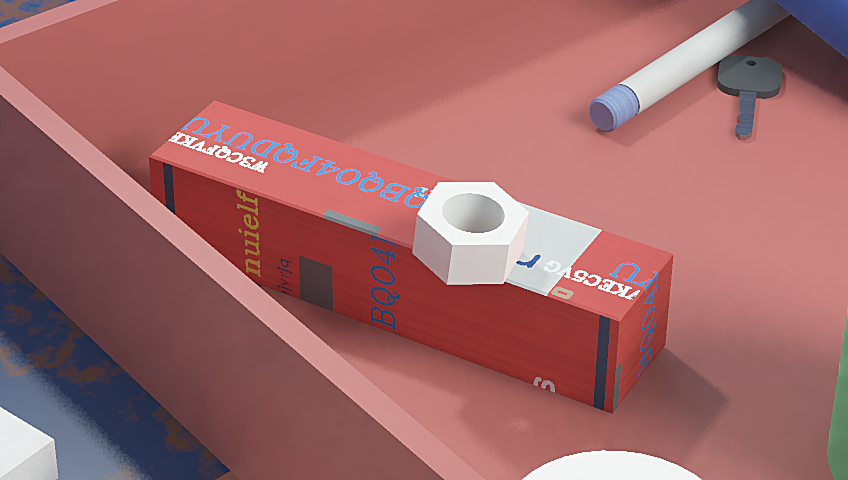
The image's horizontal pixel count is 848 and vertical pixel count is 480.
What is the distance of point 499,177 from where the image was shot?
2.964 ft

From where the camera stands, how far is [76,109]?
0.88m

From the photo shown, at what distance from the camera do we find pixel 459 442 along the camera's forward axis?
2.573 ft

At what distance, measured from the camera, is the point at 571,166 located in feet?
2.98

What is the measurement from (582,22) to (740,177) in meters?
0.12

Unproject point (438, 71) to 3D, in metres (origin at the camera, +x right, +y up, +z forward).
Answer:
(0.006, 0.067, 0.961)

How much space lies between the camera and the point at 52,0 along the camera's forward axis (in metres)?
1.01

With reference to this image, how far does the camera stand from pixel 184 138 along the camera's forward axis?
33.48 inches

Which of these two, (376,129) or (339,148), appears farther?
(376,129)

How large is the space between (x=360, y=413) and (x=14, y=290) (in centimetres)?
20.8

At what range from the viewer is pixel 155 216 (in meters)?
0.76

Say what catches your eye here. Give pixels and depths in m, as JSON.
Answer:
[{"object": "key", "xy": [748, 86], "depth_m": 0.949}, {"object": "box", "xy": [368, 271], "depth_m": 0.818}]

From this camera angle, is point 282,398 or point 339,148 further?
point 339,148

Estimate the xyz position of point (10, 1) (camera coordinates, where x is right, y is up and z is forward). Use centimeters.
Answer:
(-17.2, 9.9, 100.8)

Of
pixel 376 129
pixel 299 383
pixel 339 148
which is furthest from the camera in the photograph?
pixel 376 129

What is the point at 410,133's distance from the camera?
926mm

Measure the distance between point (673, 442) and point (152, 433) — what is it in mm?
170

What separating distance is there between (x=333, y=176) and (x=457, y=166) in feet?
0.29
